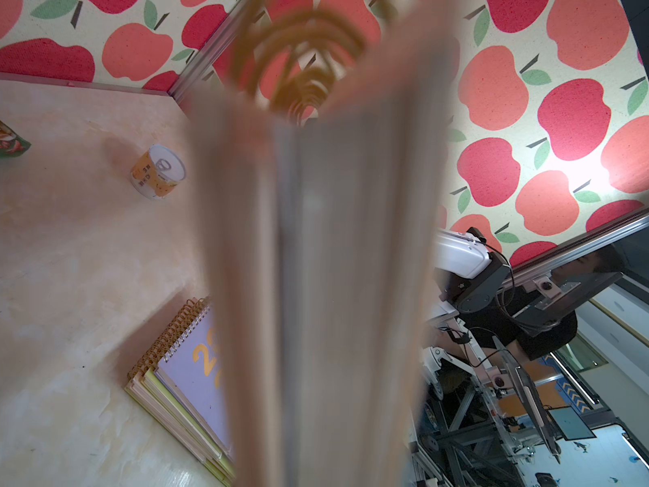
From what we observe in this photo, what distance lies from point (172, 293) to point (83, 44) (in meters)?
0.446

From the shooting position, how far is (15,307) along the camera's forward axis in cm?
24.6

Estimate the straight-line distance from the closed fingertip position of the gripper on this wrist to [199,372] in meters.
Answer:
0.300

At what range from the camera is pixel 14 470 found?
20.2cm

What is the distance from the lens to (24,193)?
0.981ft

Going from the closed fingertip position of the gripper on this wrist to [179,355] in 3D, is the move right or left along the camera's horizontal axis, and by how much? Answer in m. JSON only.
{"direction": "left", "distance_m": 0.169}

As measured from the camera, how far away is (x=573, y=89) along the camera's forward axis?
0.722 meters

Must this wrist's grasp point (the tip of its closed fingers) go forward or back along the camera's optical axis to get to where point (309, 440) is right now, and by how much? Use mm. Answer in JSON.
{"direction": "back", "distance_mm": 39}

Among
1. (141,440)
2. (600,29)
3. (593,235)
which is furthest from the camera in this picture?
(593,235)

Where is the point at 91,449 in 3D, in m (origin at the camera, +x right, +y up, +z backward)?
(-0.231, -0.192, -0.251)

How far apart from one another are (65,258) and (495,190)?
0.972 m

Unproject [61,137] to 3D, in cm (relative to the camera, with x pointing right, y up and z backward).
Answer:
(-40.5, 15.3, -37.5)

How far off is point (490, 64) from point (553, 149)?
0.894ft

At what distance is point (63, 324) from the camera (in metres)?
0.275

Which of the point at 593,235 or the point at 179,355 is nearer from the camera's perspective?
the point at 179,355

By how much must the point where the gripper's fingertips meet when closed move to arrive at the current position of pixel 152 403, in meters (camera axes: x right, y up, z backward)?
(-0.192, -0.127, -0.207)

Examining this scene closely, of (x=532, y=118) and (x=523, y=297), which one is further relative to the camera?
(x=523, y=297)

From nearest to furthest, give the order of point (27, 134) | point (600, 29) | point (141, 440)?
point (141, 440) < point (27, 134) < point (600, 29)

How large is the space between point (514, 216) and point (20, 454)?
106.8 cm

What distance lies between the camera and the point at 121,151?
466 millimetres

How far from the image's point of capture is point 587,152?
77.9cm

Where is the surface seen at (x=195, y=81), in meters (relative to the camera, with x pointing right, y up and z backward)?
(-0.374, 0.437, -0.741)

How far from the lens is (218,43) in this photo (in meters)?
0.704

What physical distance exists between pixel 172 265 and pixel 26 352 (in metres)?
0.217

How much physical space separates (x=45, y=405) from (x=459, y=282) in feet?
1.952

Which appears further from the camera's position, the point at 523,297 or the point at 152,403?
the point at 523,297

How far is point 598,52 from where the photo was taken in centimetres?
69.0
